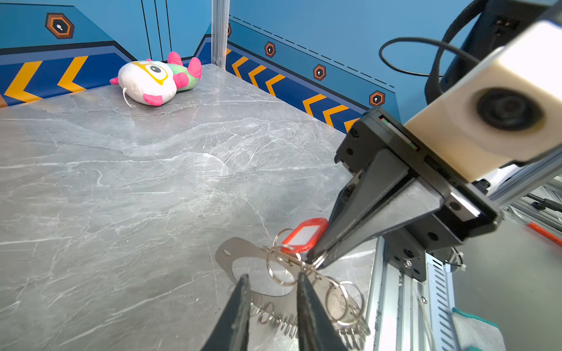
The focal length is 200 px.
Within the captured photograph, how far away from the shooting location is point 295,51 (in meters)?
0.66

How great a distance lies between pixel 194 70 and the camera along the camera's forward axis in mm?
526

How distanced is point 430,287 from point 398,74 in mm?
494

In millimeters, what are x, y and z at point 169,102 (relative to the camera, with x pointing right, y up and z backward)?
(-269, 168, -509)

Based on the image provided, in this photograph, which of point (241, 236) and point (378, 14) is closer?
point (241, 236)

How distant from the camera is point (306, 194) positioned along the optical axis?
40.8 centimetres

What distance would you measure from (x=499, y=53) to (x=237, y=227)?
31.2 cm

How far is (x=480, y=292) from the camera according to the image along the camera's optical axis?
349 millimetres

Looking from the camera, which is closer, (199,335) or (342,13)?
(199,335)

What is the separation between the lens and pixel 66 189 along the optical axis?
0.967 feet

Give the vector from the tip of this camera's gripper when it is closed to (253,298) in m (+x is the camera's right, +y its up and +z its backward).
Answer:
(-0.017, -0.051, -0.075)

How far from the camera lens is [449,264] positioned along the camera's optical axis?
0.37m

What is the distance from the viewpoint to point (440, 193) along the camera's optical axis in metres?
0.12

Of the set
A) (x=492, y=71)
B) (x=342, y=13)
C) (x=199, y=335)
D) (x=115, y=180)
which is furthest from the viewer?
(x=342, y=13)

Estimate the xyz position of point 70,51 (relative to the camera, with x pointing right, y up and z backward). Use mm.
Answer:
(-454, 251, -439)

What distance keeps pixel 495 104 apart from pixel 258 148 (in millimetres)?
415

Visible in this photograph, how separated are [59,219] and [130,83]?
28.8cm

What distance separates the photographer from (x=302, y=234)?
4.99 inches

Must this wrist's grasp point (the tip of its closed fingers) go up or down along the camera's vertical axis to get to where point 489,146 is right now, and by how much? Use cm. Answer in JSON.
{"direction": "up", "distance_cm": 6.2}

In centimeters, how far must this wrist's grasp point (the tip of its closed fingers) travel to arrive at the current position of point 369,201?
7.3

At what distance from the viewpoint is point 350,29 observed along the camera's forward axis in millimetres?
556

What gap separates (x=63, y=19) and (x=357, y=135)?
626mm

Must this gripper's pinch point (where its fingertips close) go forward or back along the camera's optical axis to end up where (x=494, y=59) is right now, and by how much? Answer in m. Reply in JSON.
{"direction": "back", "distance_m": 0.027}

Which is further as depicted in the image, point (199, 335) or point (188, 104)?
point (188, 104)

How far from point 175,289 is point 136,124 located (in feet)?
1.12

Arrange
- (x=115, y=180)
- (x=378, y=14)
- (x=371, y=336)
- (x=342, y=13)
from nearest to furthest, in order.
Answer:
(x=371, y=336), (x=115, y=180), (x=378, y=14), (x=342, y=13)

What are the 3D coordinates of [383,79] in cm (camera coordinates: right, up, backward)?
(31.7, 25.2, -57.0)
